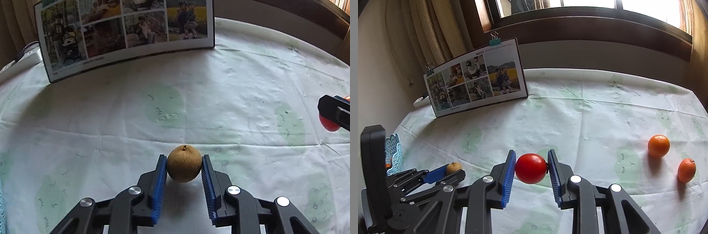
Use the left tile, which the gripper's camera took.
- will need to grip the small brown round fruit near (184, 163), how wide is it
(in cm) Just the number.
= 2.4
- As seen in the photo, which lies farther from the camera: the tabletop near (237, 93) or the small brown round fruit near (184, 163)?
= tabletop
